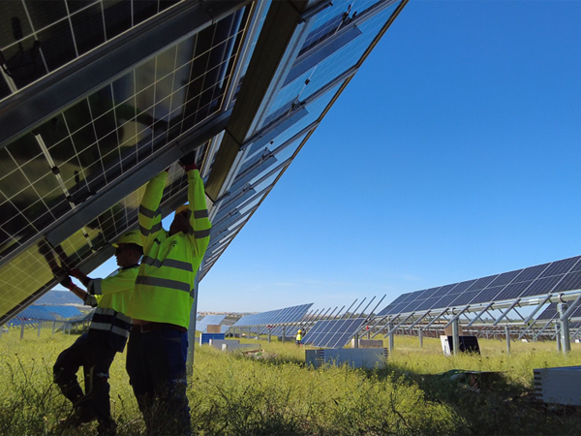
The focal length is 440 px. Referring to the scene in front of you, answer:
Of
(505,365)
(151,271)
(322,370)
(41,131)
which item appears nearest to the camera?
(41,131)

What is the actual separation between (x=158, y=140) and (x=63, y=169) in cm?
102

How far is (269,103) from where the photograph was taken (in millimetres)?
4072

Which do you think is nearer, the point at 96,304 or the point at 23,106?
the point at 23,106

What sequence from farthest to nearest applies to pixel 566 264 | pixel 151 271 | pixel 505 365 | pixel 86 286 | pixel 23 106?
pixel 566 264, pixel 505 365, pixel 86 286, pixel 151 271, pixel 23 106

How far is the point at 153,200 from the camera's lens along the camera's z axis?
4281 millimetres

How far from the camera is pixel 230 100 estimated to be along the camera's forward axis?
4.89 metres

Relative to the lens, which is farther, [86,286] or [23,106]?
[86,286]

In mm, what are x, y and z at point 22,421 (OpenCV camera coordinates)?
(-1961, 1500, 3412)

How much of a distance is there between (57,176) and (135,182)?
84 centimetres

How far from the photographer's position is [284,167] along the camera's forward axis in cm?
1075

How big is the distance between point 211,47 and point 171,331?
246 centimetres

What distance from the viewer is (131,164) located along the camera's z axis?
478 cm

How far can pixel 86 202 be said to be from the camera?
465cm

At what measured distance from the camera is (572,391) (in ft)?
21.9

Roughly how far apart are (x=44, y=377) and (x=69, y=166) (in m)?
3.39

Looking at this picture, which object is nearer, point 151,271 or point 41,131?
point 41,131

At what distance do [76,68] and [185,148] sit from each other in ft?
7.04

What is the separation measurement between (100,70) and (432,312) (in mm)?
23303

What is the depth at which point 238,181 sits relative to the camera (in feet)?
24.7

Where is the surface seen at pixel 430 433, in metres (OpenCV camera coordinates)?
(1.47, 2.27, 4.56)

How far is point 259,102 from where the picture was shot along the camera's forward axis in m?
3.95

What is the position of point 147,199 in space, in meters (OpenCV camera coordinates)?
(-1.34, -0.18, 4.28)
